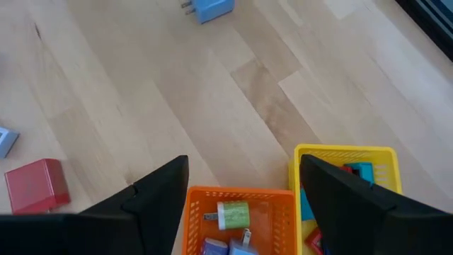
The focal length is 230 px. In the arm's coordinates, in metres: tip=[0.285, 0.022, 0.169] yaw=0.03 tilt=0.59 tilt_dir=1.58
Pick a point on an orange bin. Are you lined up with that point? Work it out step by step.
Orange bin: pixel (277, 219)
Where the gripper would land: (231, 174)
Error right in the picture ~ 0.052 m
Error up in the picture ~ -0.052 m
Picture right, in the arm's axes = (cos(yaw), sin(yaw)) = (cos(0.03), sin(0.03)) = (1.000, 0.030)
Picture up, in the arm's axes = (-sin(yaw), cos(yaw)) = (-0.030, 1.000)
Move = error right * picture right + error up * picture up = 0.052 * (1.000, 0.030) + (-0.052) * (-0.030, 1.000) = (0.054, -0.050) m
Goal = tip + move = (0.285, 0.022) + (0.054, -0.050) = (0.339, -0.028) m
Distance to move = sqrt(0.054**2 + (-0.050)**2) = 0.074 m
Lined up (within 0.02 m)? 0.074 >= 0.02, so no
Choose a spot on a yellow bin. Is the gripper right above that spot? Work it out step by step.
Yellow bin: pixel (338, 155)
Where the gripper would land: (231, 174)
Error right in the picture ~ 0.119 m
Error up in the picture ~ 0.020 m
Picture right, in the arm's axes = (cos(yaw), sin(yaw)) = (cos(0.03), sin(0.03)) = (1.000, 0.030)
Picture up, in the arm's axes = (-sin(yaw), cos(yaw)) = (-0.030, 1.000)
Move = error right * picture right + error up * picture up = 0.119 * (1.000, 0.030) + 0.020 * (-0.030, 1.000) = (0.118, 0.024) m
Goal = tip + move = (0.285, 0.022) + (0.118, 0.024) = (0.403, 0.046) m
Distance to move = sqrt(0.118**2 + 0.024**2) = 0.120 m
Lined up (within 0.02 m)? 0.120 >= 0.02, so no
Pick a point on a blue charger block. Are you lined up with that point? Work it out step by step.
Blue charger block: pixel (213, 10)
Where the gripper would land: (231, 174)
Error right in the picture ~ -0.027 m
Error up in the picture ~ 0.222 m
Picture right, in the arm's axes = (cos(yaw), sin(yaw)) = (cos(0.03), sin(0.03)) = (1.000, 0.030)
Picture up, in the arm's axes = (-sin(yaw), cos(yaw)) = (-0.030, 1.000)
Move = error right * picture right + error up * picture up = -0.027 * (1.000, 0.030) + 0.222 * (-0.030, 1.000) = (-0.034, 0.221) m
Goal = tip + move = (0.285, 0.022) + (-0.034, 0.221) = (0.251, 0.243) m
Distance to move = sqrt((-0.034)**2 + 0.221**2) = 0.224 m
Lined up (within 0.02 m)? 0.224 >= 0.02, so no
